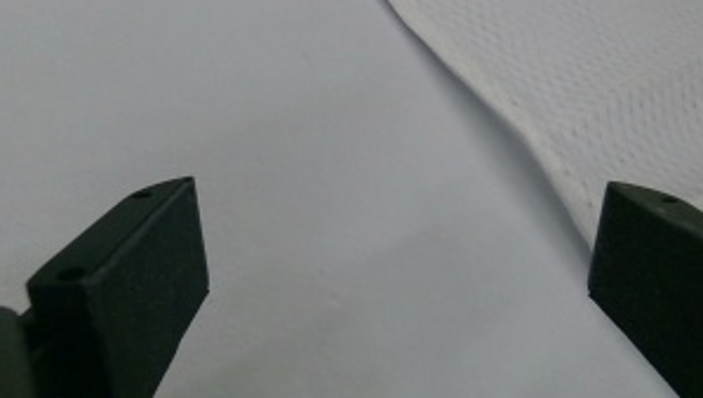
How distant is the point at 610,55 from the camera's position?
0.232 metres

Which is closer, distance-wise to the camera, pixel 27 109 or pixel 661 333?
pixel 661 333

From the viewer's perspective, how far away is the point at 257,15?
0.696 feet

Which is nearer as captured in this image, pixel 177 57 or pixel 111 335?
pixel 111 335

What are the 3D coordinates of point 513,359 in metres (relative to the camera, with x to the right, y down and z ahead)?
(0.050, 0.049, 0.154)

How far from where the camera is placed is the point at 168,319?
8.5cm

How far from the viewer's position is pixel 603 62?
22.8 centimetres

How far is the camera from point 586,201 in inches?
7.38

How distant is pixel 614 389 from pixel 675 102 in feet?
0.453

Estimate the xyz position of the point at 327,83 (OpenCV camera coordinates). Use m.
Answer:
(-0.009, -0.044, 0.200)

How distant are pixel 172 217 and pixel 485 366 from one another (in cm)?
10.6

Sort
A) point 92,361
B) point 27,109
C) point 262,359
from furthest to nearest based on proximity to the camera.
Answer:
point 27,109 → point 262,359 → point 92,361

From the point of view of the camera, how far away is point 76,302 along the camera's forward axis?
68 mm

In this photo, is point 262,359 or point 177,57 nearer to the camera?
point 262,359

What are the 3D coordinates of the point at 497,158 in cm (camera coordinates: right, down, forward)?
(5.5, -1.5, 19.3)

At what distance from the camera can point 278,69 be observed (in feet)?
0.654

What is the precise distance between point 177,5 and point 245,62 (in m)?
0.039

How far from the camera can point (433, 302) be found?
0.159 m

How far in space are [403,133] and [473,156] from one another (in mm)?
28

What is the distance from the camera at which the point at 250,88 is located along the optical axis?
0.631ft

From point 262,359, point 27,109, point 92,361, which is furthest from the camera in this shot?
point 27,109

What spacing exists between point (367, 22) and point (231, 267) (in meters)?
0.124

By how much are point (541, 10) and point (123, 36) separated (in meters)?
0.184
